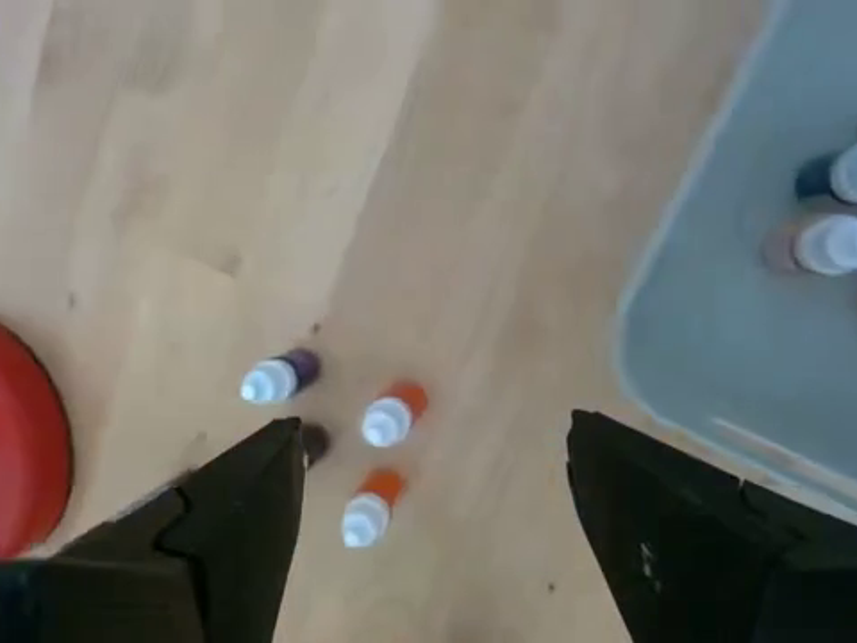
The left/right gap between the gripper fingers and the pale grey tray at [798, 384] measures 14.5 cm right.
The arm's lateral step to align the jaws with the orange-bodied vial at [395, 411] is 0.4 cm left.
For the jaws to reach the small orange bottle at [366, 515], they need to travel 1.5 cm left, 9.3 cm down and 9.4 cm forward.
In camera coordinates, the pale grey tray at [798, 384] has a depth of 21.2 cm.
In the gripper's forward direction, the gap from the tips to the orange-bodied vial at [395, 411] measures 10.7 cm.
